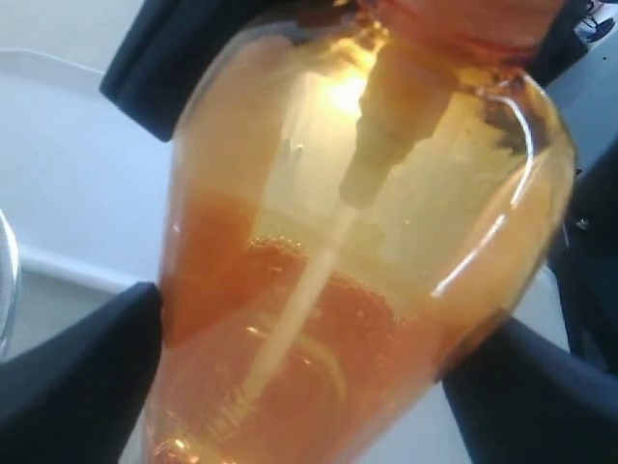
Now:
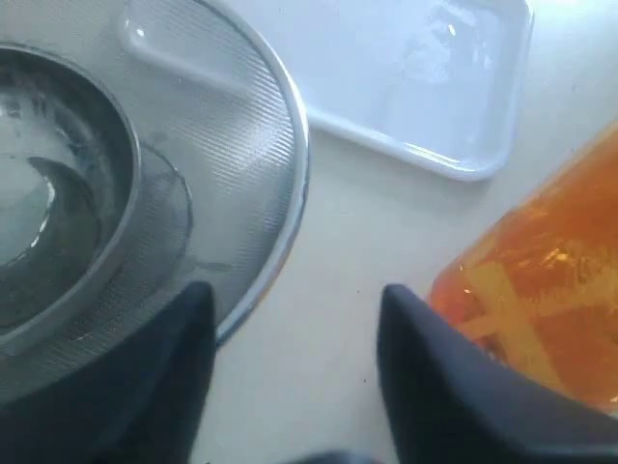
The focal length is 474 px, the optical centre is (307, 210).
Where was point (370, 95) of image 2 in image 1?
[127, 212]
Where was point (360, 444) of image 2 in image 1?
out of view
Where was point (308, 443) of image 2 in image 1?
out of view
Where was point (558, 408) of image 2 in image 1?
on the gripper
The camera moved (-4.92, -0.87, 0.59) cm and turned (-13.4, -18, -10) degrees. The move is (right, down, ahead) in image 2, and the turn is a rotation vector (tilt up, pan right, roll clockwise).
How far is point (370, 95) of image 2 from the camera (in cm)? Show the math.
Same point in image 1: (127, 212)
Lens distortion: small
With the camera's turn undone = (127, 212) rotated by (13.4, 18, 10) degrees = (293, 84)
Parallax in x = 293 - 370 = -77 px
Pixels from centre = 293 - 307 = -14 px
Depth = (focal length * move right - pixels from centre * move ahead) / parallax = (474 * (-4.92) - (-14) * 0.59) / (-77) = (-2332.08 - (-8.26)) / (-77) = -2323.82 / (-77) = 30.2 cm
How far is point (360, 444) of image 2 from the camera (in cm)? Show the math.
Same point in image 1: out of view, so can't triangulate
Depth by eye ≈ 21.1 cm
